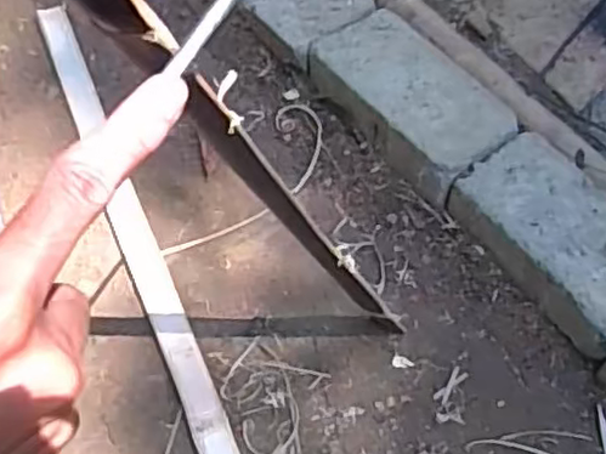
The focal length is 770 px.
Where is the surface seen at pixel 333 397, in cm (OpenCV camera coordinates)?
(2.7, 15.3, 67.9)

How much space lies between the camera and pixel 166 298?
71.2cm

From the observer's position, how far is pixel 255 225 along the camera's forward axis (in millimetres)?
766

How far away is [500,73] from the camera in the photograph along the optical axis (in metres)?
0.805

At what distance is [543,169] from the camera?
712 mm

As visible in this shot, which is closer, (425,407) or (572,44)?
(425,407)

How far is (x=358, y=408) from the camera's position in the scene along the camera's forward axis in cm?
66.9

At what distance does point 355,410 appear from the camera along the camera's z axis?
2.190ft

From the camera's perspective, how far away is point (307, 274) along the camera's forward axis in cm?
74.3

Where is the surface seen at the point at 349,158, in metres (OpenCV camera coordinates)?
(0.048, -0.070, 0.793)

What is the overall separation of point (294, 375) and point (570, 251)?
26.8cm

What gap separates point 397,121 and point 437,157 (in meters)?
0.058

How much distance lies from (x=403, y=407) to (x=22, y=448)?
1.629 ft

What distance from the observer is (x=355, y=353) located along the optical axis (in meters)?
0.698

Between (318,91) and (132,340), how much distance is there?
318mm

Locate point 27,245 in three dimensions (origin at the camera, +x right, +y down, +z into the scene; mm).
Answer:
(-72, 5, 206)

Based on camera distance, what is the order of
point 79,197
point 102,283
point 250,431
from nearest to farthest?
1. point 79,197
2. point 250,431
3. point 102,283

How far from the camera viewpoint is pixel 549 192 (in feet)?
2.291

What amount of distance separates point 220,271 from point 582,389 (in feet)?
1.159

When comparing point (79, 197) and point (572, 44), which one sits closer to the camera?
point (79, 197)

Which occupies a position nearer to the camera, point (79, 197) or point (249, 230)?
point (79, 197)

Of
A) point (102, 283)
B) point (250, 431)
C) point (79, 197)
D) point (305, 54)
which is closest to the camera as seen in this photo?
point (79, 197)

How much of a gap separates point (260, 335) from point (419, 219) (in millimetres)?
192
